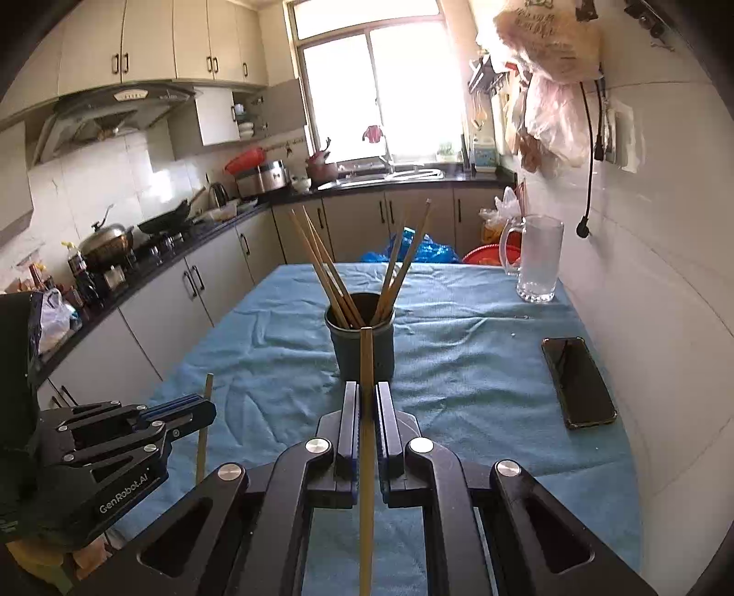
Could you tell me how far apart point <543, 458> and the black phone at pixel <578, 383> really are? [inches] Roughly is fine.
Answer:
Approximately 5 in.
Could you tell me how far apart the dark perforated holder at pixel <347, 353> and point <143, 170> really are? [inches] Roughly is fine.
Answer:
Approximately 69 in.
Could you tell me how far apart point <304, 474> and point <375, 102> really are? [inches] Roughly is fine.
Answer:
Approximately 87 in.
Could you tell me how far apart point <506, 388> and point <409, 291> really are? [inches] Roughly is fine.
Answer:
Approximately 11 in.
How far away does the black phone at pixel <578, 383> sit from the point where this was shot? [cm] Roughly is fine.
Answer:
Its depth is about 28 cm.
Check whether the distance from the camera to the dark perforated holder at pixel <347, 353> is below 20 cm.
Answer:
No
